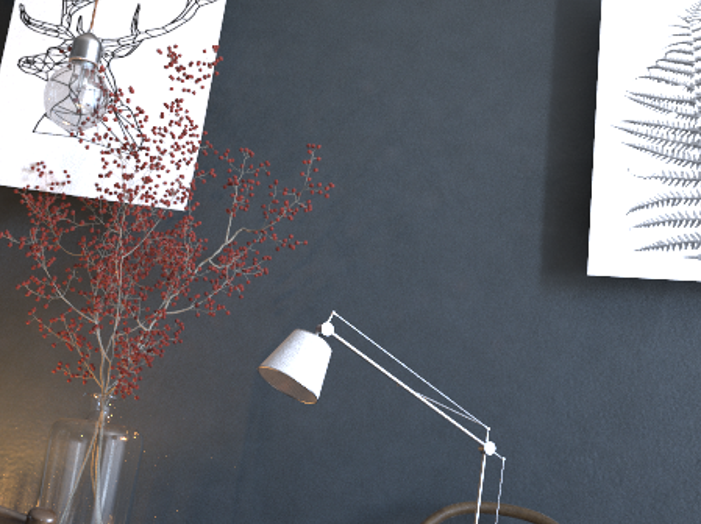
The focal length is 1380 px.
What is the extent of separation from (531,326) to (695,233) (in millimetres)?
394

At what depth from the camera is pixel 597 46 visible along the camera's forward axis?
3.03 metres

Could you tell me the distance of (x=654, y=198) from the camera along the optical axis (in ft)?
9.37

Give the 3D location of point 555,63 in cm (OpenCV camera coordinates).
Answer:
(45, -44, 303)

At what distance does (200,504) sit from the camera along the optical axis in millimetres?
2885

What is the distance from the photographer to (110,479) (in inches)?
102

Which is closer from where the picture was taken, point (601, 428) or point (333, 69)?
point (601, 428)

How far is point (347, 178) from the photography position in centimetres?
300

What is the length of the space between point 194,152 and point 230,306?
0.40 m

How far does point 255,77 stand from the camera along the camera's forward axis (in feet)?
10.0

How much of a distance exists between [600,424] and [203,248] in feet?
2.93

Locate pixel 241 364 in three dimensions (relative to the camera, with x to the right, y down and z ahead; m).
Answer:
(-0.23, 0.21, 2.94)

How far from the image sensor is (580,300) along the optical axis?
292cm

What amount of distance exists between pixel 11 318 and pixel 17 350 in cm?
7

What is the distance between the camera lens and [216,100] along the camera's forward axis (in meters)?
3.06

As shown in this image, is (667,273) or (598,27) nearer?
(667,273)

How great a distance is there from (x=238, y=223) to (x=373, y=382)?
45cm

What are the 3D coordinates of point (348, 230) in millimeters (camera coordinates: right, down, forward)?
(-3, -69, 2979)

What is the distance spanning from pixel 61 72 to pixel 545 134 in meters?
1.11

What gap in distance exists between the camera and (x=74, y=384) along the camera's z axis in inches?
116

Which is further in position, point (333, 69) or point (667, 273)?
point (333, 69)
